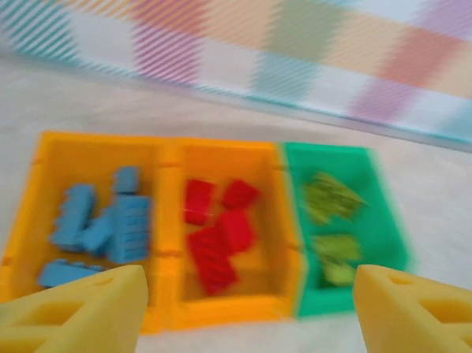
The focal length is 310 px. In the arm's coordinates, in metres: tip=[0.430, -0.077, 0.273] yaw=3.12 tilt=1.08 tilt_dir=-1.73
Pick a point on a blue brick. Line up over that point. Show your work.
Blue brick: at (77, 206)
Going straight down, the gripper lands at: (181, 349)
Error right in the image: about -0.119 m
Error up in the image: about 0.117 m
Image right, in the arm's axes = (cos(yaw), sin(yaw)) = (cos(3.12), sin(3.12)) = (-1.000, 0.022)
Image up, in the arm's axes = (-sin(yaw), cos(yaw)) = (-0.022, -1.000)
Move = error right * image right + error up * image up = -0.119 * (-1.000, 0.022) + 0.117 * (-0.022, -1.000) = (0.116, -0.120) m
Goal = tip + move = (0.430, -0.077) + (0.116, -0.120) = (0.546, -0.197) m
Distance to move = sqrt(0.116^2 + (-0.120)^2) = 0.167 m
Lined up before the move (within 0.02 m)? 0.167 >= 0.02, so no
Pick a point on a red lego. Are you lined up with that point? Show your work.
Red lego: at (241, 195)
Going straight down, the gripper lands at: (181, 349)
Error right in the image: about 0.049 m
Error up in the image: about 0.156 m
Image right, in the arm's axes = (cos(yaw), sin(yaw)) = (cos(3.12), sin(3.12)) = (-1.000, 0.022)
Image up, in the arm's axes = (-sin(yaw), cos(yaw)) = (-0.022, -1.000)
Move = error right * image right + error up * image up = 0.049 * (-1.000, 0.022) + 0.156 * (-0.022, -1.000) = (-0.052, -0.155) m
Goal = tip + move = (0.430, -0.077) + (-0.052, -0.155) = (0.378, -0.232) m
Distance to move = sqrt((-0.052)^2 + (-0.155)^2) = 0.163 m
Lined up (within 0.02 m)? 0.163 >= 0.02, so no
